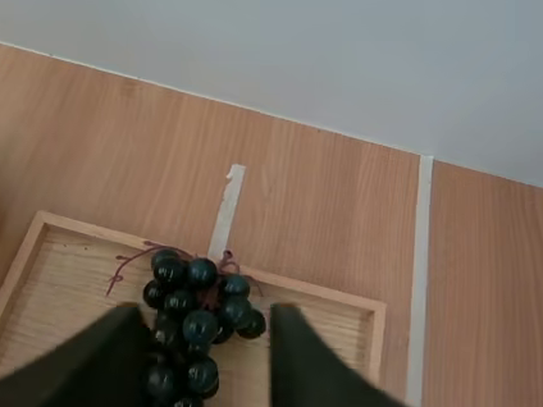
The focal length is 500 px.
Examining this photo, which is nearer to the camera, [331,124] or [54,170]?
[54,170]

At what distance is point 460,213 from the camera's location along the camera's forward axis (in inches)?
17.31

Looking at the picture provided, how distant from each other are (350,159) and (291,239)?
9.7 centimetres

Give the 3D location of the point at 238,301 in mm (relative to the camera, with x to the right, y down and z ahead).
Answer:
(-21, 62, 318)

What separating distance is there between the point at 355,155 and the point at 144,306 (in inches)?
8.78

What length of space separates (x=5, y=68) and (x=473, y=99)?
0.391 metres

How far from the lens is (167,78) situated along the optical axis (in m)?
0.433

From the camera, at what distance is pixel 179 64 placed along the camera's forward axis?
0.413 m

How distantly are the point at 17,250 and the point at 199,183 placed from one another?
14.5 centimetres

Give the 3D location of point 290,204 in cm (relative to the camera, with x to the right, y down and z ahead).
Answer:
(1.5, 0.0, 41.6)

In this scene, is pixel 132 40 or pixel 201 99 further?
pixel 201 99

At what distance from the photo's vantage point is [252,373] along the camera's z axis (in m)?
0.347

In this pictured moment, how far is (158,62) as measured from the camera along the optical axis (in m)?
0.416

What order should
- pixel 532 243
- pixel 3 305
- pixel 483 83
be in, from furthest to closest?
pixel 532 243
pixel 483 83
pixel 3 305

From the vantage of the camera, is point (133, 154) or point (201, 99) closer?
point (133, 154)

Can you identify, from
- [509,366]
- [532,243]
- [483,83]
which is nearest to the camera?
[483,83]

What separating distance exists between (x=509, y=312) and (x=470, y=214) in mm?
88

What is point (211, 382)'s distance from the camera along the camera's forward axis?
29.6 cm

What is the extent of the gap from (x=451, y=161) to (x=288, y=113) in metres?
0.158

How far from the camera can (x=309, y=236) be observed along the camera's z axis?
40.6cm

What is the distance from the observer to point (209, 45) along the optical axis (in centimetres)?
38.5

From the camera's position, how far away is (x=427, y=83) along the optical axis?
0.375m

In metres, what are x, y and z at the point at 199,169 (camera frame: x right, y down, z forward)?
(-0.061, -0.029, 0.415)
